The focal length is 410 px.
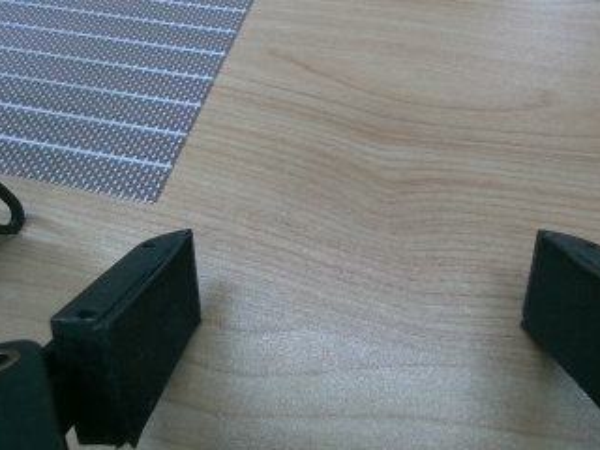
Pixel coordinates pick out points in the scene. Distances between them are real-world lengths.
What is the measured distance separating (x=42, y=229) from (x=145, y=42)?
0.258ft

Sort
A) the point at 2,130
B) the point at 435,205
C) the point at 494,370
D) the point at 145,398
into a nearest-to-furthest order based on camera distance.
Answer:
the point at 145,398 < the point at 494,370 < the point at 435,205 < the point at 2,130

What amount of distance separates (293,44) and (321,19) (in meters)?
0.02

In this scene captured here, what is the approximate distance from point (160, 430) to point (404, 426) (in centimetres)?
5.4

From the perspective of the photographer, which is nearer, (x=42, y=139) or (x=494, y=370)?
(x=494, y=370)

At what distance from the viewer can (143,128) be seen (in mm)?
134

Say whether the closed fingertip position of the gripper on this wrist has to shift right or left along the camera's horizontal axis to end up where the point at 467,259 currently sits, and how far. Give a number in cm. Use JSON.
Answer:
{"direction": "right", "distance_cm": 2.9}

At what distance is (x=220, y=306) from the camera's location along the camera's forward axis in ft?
0.34

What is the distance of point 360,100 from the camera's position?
0.443 feet

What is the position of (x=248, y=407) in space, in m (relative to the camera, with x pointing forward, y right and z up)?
(0.093, -0.011, -0.041)

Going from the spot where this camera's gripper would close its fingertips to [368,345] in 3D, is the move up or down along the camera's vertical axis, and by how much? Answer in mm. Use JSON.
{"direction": "down", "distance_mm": 23}

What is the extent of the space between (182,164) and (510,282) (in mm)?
99

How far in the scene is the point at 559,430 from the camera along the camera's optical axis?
0.09m

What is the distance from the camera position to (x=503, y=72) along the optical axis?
5.43 inches

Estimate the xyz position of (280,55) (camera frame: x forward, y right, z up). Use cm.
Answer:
(14.7, -0.7, 6.1)

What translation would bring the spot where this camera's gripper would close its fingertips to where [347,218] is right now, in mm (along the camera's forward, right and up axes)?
(3, -3, 8)

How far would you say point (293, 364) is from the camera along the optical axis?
9.7 centimetres

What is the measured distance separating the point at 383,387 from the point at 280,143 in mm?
76

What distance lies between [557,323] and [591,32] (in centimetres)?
13.1

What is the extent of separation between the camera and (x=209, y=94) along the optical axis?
0.457 ft

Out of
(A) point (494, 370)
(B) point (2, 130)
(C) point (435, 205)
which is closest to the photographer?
(A) point (494, 370)

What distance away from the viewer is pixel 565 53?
0.14 metres

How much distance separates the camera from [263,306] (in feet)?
0.34

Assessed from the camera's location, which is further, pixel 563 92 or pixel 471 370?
pixel 563 92

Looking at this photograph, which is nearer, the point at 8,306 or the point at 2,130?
the point at 8,306

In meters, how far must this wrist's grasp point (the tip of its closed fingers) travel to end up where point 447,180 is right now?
0.03

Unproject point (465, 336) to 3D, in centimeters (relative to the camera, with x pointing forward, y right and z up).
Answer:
(9.7, 4.1, -2.7)
